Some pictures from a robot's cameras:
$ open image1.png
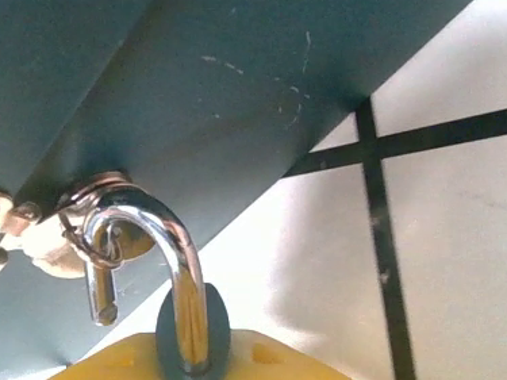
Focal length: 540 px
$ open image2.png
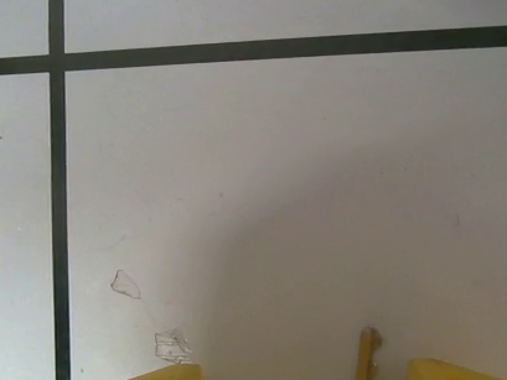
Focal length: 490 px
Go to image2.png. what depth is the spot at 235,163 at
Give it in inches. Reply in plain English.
It's 4 inches away.
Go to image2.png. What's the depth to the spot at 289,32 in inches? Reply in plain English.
Its depth is about 4 inches.
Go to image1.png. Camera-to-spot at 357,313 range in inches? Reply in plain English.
Roughly 4 inches.
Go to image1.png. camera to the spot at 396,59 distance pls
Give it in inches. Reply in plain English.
Depth: 4 inches.
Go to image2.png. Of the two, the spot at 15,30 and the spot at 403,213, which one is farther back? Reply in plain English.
The spot at 15,30, by depth.
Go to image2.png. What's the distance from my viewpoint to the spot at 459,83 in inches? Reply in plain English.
4 inches from the camera.
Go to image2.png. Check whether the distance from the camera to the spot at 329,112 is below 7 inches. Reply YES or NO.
YES
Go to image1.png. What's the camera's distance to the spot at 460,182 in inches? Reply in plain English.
I'd estimate 4 inches.
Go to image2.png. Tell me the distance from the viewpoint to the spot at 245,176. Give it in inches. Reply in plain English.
Roughly 4 inches from the viewpoint.
